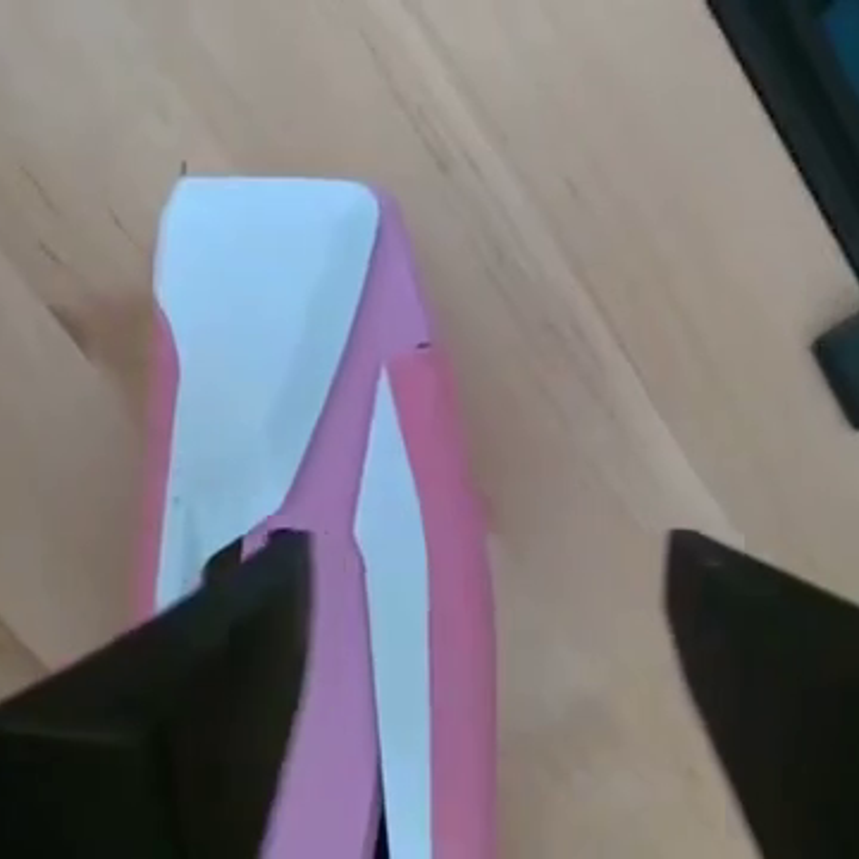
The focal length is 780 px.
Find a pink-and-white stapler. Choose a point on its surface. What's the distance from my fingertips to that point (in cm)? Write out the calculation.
Where the fingertips would meet: pixel (498, 572), depth ≈ 11.0 cm
Pink-and-white stapler: pixel (306, 433), depth ≈ 12.8 cm
Ahead = object depth - fingertip depth = 12.8 - 11.0 = 1.8 cm
Right of the fingertips ≈ -3.0 cm
Down from the fingertips ≈ -2.0 cm
Straight-line distance = √(ahead² + right² + down²) = √(1.8² + (-3.0)² + (-2.0)²) = 4.0 cm
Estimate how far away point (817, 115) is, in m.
0.177
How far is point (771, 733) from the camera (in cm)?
8.0
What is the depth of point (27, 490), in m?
0.153
